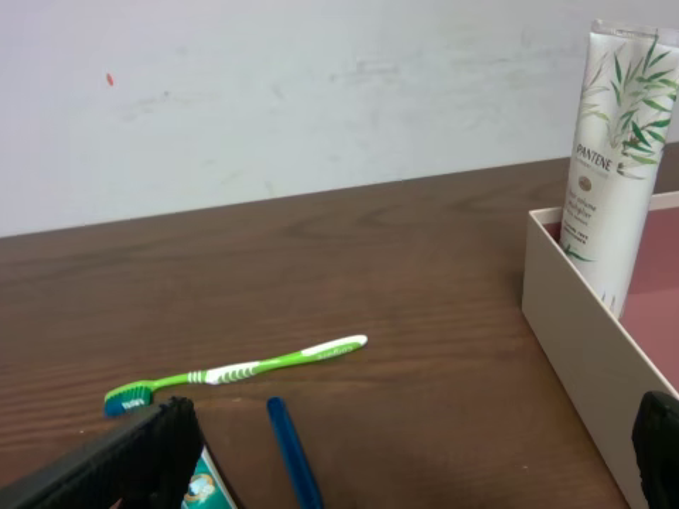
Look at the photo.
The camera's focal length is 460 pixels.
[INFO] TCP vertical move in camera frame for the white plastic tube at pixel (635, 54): Up
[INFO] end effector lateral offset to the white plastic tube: 0.115 meters to the right
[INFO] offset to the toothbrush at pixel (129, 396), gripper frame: 0.190 meters to the left, 0.153 meters down and 0.167 meters forward
